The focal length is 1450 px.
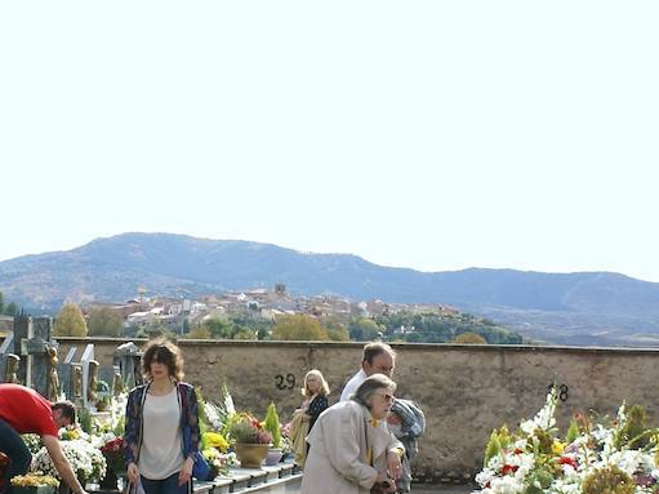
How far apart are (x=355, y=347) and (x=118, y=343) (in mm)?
4517

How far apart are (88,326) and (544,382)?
78.9 ft

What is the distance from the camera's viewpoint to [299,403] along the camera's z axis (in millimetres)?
27735

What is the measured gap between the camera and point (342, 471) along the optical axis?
8620 mm

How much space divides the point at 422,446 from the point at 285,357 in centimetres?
309

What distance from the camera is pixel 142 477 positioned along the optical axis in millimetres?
10385

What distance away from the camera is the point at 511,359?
2741 cm

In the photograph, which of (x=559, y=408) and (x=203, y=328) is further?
(x=203, y=328)

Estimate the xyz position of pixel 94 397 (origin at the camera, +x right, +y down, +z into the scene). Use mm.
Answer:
(-3630, 2338, 22214)

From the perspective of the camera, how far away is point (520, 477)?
43.5 ft

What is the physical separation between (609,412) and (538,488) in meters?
14.6

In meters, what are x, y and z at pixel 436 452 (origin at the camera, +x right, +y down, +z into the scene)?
(1.95, 3.77, 26.88)

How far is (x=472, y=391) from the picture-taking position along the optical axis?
1067 inches

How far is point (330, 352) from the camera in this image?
27.8 metres

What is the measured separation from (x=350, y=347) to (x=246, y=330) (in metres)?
25.2

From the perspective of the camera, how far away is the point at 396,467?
8.80 m

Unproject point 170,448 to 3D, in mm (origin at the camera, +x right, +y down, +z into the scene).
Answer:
(-1138, 1447, 10340)

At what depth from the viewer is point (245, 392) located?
27.4 meters

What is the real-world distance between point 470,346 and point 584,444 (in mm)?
9350
